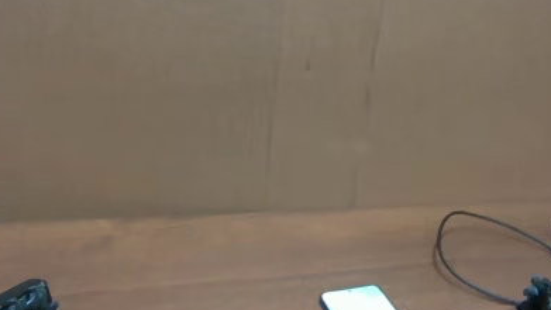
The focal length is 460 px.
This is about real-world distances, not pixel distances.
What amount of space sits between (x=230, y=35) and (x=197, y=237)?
0.28m

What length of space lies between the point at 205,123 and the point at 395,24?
0.30m

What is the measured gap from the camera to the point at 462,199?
0.79m

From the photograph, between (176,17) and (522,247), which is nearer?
(176,17)

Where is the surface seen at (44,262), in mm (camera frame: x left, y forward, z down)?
(281, 558, 131)

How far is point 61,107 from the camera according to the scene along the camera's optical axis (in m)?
0.60

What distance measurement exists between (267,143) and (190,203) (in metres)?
0.15

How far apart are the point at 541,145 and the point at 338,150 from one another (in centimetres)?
37.3

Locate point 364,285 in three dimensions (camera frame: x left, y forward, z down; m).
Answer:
(-0.108, 0.560, 0.159)

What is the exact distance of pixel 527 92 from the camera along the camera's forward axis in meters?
0.74

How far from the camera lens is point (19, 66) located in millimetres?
568

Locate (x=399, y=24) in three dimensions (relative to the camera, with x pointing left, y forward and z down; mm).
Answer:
(-176, 645, -185)

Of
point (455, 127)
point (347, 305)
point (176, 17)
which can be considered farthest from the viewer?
point (455, 127)

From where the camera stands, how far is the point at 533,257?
640 millimetres

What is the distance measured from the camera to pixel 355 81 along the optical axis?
2.178ft

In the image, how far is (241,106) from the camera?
643mm

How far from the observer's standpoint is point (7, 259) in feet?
1.83

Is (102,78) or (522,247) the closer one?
(102,78)

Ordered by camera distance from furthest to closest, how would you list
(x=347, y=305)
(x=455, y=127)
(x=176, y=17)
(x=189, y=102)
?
(x=455, y=127)
(x=189, y=102)
(x=176, y=17)
(x=347, y=305)

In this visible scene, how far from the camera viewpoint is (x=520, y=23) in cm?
68.4

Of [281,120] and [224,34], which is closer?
[224,34]

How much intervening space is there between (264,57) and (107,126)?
0.23m

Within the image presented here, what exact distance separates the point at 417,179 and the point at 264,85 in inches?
12.18
